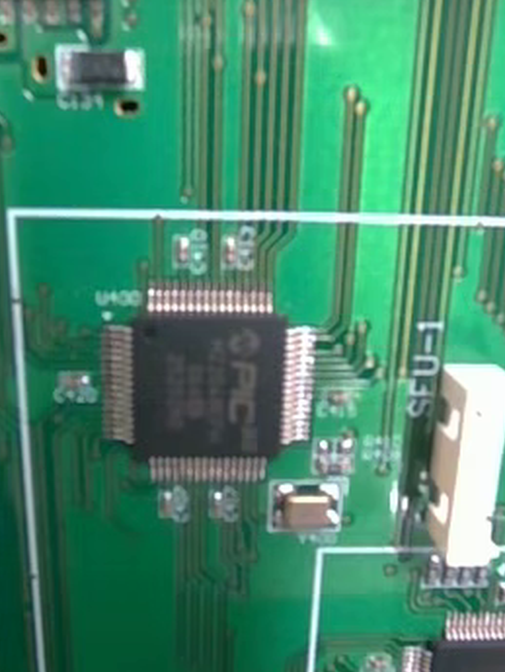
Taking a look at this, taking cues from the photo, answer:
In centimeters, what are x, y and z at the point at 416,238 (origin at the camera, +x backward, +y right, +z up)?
(-4.9, 1.0, 0.6)

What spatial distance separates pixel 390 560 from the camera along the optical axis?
5.5 cm

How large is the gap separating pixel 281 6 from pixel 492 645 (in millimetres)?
47

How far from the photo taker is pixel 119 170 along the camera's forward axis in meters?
0.047

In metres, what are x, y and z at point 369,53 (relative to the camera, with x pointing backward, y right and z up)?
(-0.047, 0.007, 0.016)

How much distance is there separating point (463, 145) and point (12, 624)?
0.045m

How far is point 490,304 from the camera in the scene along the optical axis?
0.051 metres

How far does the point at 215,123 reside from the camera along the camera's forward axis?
47 mm

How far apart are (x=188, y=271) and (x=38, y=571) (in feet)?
0.079

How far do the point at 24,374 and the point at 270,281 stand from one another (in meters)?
0.017

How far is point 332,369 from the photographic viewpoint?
0.167 feet

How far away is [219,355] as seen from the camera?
50mm

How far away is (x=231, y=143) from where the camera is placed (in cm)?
4.7

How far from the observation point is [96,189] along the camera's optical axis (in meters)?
0.047

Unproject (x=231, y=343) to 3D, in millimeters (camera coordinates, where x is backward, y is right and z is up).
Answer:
(-50, -1, -1)

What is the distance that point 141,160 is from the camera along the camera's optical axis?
0.047 metres
